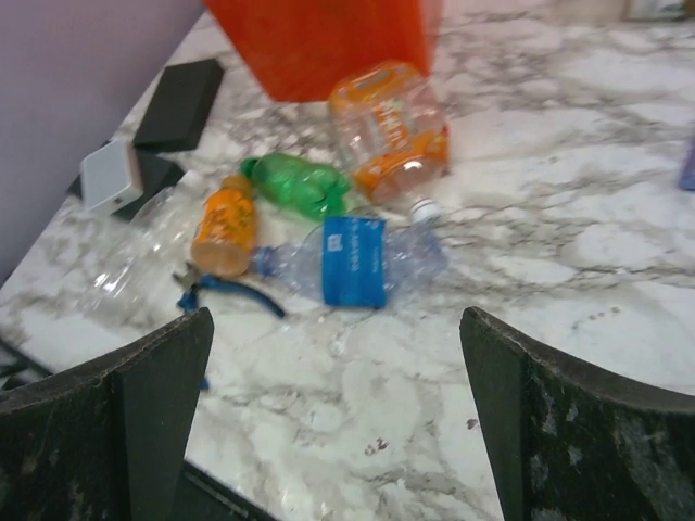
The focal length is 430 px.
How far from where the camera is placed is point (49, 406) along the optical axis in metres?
0.07

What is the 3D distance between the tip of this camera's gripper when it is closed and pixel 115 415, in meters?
0.07

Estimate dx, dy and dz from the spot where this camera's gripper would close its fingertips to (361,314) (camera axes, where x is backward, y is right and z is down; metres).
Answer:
(-0.275, 0.016, 0.031)

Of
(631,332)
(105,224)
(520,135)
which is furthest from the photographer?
(105,224)

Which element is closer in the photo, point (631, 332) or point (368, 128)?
point (631, 332)

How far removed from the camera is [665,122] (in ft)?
1.38

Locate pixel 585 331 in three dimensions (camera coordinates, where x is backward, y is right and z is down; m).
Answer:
(-0.358, 0.199, 0.058)

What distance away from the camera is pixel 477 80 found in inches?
20.13

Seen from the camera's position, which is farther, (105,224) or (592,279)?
(105,224)

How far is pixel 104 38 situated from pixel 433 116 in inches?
22.43

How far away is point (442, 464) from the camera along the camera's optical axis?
34.7 centimetres

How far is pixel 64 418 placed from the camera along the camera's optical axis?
0.246 feet

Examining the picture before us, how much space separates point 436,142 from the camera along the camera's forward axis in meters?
0.43

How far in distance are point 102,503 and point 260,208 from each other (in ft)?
1.49

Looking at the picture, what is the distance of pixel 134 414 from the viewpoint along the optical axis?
0.321 ft

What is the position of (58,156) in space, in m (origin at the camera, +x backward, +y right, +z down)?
(-0.661, -0.460, -0.168)

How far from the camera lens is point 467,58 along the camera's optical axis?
0.53 meters

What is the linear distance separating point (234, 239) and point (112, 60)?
485 millimetres

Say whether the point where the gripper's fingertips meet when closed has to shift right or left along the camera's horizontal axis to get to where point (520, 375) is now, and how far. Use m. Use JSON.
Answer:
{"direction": "right", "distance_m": 0.044}

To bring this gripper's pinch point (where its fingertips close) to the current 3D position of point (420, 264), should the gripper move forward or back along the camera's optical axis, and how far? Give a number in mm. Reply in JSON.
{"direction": "forward", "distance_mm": 237}

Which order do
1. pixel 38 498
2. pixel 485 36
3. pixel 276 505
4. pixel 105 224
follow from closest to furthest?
pixel 38 498, pixel 276 505, pixel 485 36, pixel 105 224

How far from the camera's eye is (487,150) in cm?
46.4

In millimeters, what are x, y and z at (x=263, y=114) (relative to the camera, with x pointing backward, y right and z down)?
(-595, -123, -209)

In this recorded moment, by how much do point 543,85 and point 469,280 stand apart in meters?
0.26

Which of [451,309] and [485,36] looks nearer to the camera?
[451,309]

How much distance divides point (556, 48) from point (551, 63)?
0.03 m

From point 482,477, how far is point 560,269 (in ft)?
0.63
